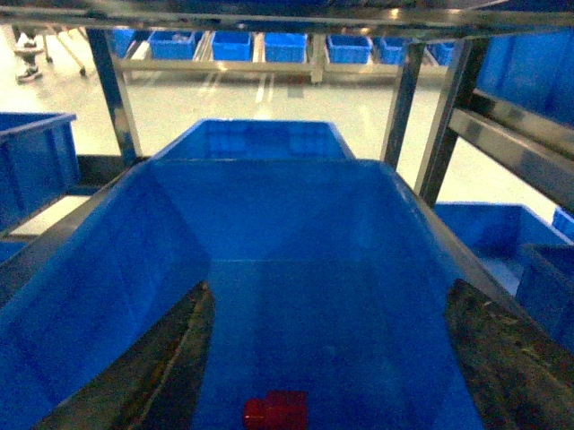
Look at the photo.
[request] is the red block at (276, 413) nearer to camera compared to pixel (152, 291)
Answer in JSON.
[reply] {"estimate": true}
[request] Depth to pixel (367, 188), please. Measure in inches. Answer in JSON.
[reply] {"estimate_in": 19.3}
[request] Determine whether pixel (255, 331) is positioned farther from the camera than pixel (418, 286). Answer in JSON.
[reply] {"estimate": true}
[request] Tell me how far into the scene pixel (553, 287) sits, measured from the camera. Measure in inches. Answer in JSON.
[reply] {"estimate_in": 23.6}
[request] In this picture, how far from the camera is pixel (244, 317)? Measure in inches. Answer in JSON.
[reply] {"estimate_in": 18.2}
